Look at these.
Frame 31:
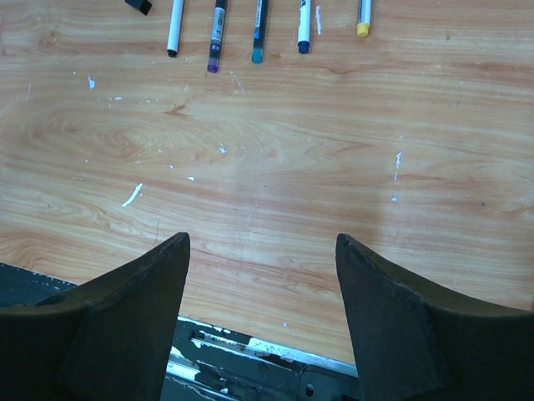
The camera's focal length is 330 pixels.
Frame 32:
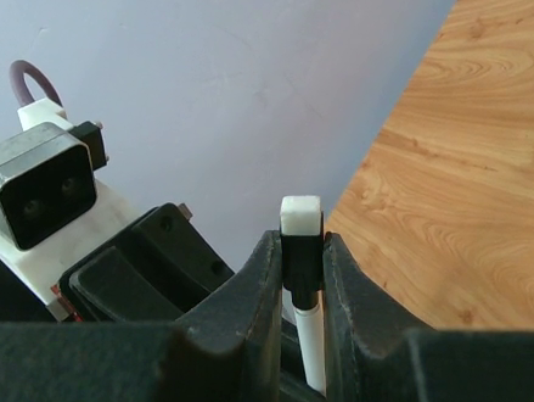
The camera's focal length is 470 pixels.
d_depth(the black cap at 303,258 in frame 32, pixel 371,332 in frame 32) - 6.4 centimeters
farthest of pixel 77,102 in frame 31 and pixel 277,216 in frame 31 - Pixel 77,102 in frame 31
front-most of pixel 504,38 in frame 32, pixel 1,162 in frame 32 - Pixel 1,162 in frame 32
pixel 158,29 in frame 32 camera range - 67.1 centimeters
